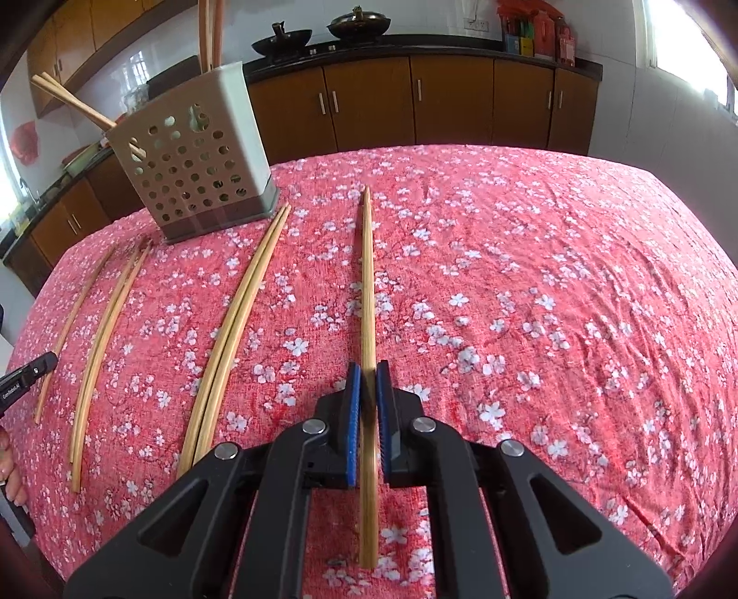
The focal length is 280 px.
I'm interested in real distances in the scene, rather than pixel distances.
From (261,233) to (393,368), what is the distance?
0.164 m

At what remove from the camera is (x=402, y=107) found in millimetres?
1097

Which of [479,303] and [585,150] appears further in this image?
[585,150]

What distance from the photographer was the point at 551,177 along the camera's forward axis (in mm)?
254

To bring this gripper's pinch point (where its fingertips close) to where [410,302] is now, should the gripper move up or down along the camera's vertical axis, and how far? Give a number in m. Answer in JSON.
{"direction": "up", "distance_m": 0.035}

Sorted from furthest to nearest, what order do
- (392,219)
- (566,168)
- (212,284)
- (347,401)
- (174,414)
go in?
(566,168) > (392,219) > (212,284) > (174,414) > (347,401)

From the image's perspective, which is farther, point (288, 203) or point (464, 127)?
point (464, 127)

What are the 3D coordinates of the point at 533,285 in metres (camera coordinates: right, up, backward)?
(0.103, 0.009, -0.158)

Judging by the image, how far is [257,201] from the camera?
9.07 inches

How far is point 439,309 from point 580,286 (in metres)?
0.104

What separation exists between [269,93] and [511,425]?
4.561 ft

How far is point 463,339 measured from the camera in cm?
14.1

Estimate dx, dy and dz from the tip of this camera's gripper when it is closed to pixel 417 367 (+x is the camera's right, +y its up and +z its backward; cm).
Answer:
(2.3, 0.3, -0.5)

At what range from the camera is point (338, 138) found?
3.912ft

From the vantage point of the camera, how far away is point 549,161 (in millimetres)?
286

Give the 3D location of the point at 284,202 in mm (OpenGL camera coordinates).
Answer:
(-81, 94, -257)

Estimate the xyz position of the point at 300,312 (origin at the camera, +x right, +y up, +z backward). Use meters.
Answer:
(-0.040, -0.008, -0.165)

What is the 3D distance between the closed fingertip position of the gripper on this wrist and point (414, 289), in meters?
0.062

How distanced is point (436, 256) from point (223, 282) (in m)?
0.154

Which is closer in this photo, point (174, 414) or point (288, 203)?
point (174, 414)

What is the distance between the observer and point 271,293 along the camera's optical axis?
0.178m

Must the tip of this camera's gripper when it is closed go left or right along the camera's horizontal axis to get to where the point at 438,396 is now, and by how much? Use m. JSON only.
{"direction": "right", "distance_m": 0.031}

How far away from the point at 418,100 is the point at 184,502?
4.724 ft

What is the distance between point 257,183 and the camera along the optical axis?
219mm

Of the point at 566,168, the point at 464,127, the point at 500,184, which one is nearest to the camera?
the point at 500,184

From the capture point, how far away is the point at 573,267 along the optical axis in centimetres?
16.4

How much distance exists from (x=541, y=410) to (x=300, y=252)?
18.3 cm
